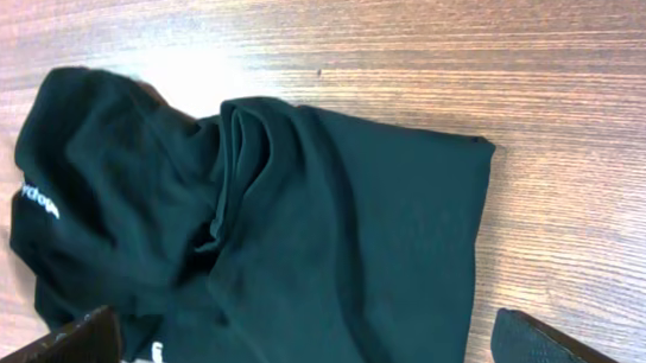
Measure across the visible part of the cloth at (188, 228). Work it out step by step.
Real size ≈ 35.2 cm
Edges: (15, 195), (474, 283)
Size in pixels = sqrt((474 - 15)^2 + (283 - 195)^2) = 467 px
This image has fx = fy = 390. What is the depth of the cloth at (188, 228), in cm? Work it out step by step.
Depth = focal length * real size / size in pixels = 390 * 35.2 / 467 = 29.4 cm
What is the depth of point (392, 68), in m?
0.27
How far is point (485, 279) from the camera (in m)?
0.25
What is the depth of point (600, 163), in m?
0.23
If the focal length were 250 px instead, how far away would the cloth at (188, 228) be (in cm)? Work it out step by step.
Depth = focal length * real size / size in pixels = 250 * 35.2 / 467 = 18.8 cm
